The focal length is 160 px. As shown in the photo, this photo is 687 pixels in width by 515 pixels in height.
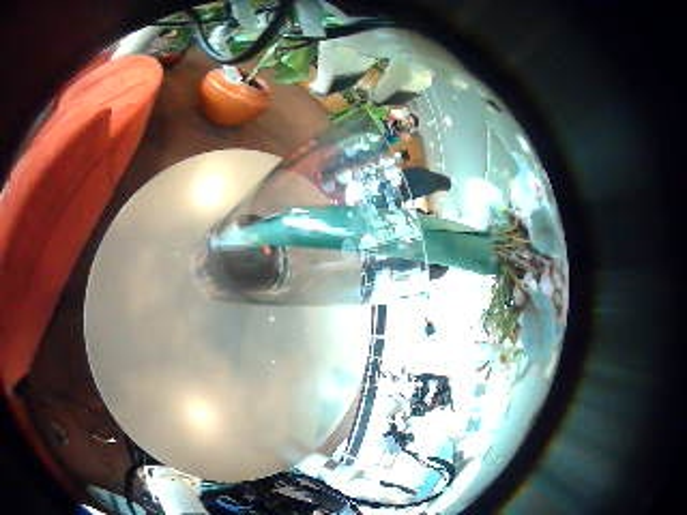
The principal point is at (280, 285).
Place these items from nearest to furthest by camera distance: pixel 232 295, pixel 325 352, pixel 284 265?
pixel 284 265 < pixel 232 295 < pixel 325 352

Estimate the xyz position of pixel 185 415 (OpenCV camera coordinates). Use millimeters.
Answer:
(-145, 200, 179)

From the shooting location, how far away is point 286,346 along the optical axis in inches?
12.85

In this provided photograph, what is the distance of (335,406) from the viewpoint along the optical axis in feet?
1.477

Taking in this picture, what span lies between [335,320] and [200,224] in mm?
430

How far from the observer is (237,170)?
0.922ft

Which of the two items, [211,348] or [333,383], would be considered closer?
[211,348]

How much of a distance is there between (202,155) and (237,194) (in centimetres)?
10.4

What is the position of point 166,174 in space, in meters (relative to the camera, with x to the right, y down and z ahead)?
(-0.181, -0.177, 0.187)

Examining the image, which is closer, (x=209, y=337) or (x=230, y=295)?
(x=230, y=295)

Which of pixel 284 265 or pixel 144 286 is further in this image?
pixel 144 286

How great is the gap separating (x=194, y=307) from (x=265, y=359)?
16.2 cm

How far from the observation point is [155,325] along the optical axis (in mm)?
177

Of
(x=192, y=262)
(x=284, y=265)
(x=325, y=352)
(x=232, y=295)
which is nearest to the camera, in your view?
(x=284, y=265)

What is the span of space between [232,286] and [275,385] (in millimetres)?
253

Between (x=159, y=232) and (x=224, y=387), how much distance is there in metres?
0.259

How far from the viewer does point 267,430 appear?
0.270 metres

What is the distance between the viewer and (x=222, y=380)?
0.229m

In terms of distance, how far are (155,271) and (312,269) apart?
0.208 metres

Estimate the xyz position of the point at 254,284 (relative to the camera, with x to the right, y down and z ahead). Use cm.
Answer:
(-2.1, -0.1, 13.2)

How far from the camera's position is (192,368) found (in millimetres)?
202

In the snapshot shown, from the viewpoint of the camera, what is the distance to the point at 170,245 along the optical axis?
198 mm

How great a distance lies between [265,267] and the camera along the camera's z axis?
0.111 m
